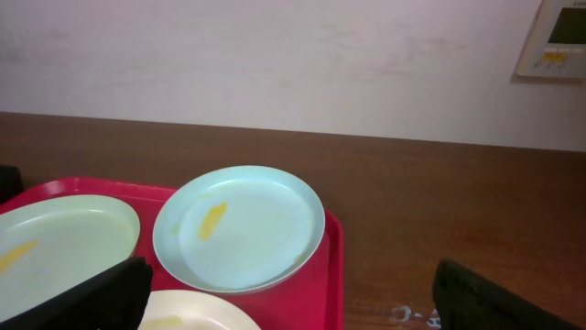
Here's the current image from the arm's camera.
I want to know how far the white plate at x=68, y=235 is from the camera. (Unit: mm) 341
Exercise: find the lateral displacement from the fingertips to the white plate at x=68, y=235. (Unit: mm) left by 259
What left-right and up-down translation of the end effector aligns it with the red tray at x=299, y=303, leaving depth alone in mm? right by 8 / down by 160
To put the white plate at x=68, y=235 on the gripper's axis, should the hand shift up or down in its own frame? down
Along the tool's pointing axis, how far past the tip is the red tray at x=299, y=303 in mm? 123
